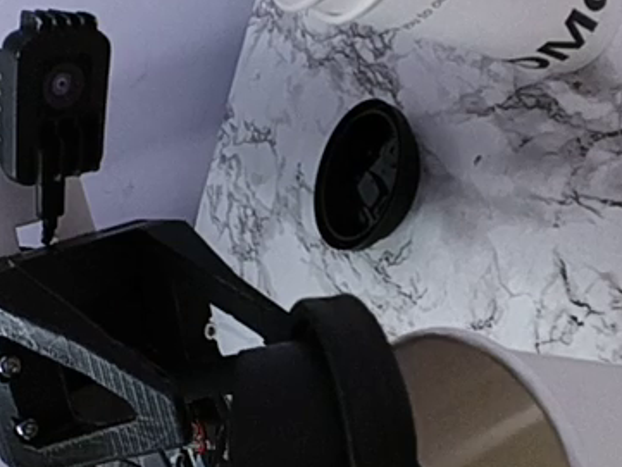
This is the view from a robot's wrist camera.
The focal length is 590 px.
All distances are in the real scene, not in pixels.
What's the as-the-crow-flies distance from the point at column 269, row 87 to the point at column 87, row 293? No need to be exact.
16 inches

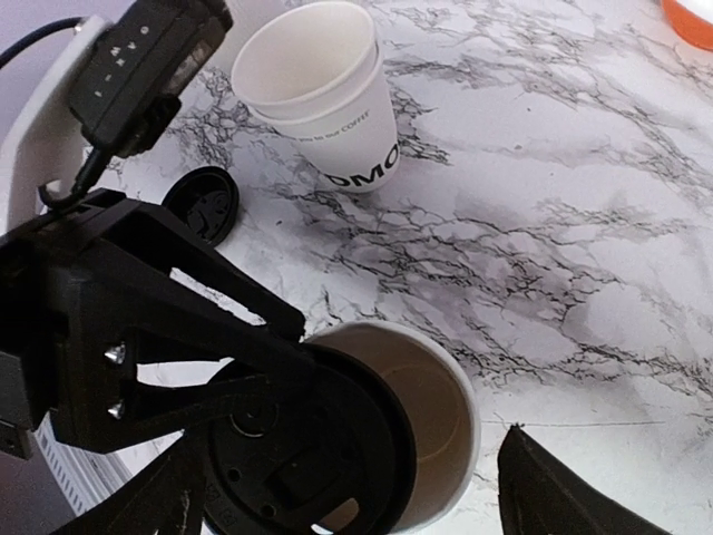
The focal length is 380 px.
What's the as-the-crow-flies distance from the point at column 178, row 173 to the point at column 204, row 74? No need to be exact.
6 inches

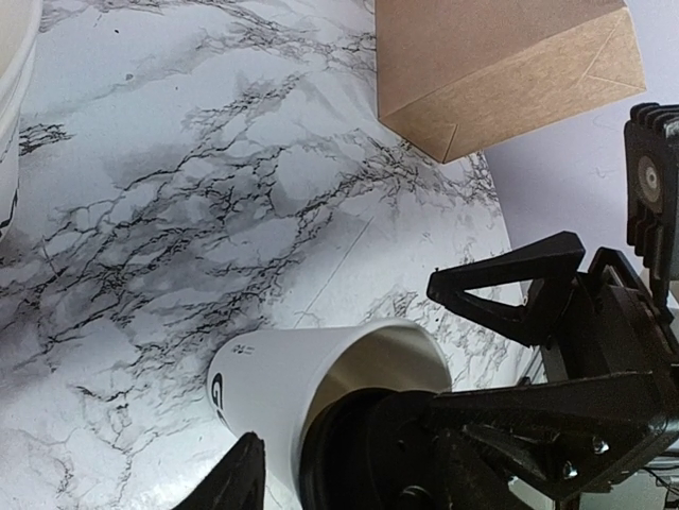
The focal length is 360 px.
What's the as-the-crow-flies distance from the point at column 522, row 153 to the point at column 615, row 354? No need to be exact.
21 inches

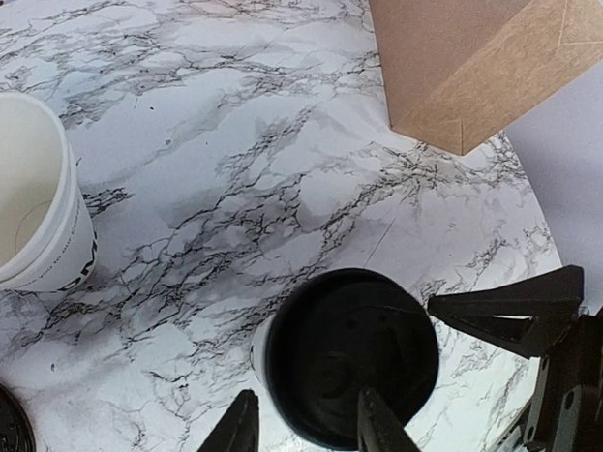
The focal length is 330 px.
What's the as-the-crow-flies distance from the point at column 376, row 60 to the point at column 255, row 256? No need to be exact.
12 inches

